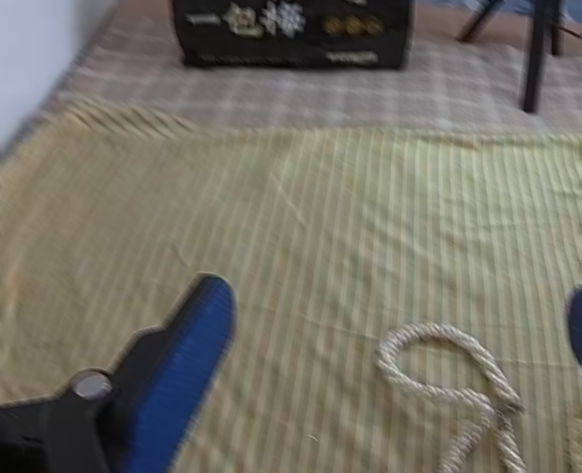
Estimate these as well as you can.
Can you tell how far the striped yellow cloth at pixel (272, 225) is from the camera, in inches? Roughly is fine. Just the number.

14

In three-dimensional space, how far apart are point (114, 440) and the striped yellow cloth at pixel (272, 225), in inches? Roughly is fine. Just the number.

11

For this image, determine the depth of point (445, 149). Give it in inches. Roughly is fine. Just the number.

15

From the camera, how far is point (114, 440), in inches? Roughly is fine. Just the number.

3

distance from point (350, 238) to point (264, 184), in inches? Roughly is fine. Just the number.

3

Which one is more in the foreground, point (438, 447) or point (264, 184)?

point (438, 447)

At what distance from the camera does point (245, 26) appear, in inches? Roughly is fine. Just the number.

17

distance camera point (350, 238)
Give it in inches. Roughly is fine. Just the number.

13

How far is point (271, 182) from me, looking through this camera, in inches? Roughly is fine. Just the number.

15

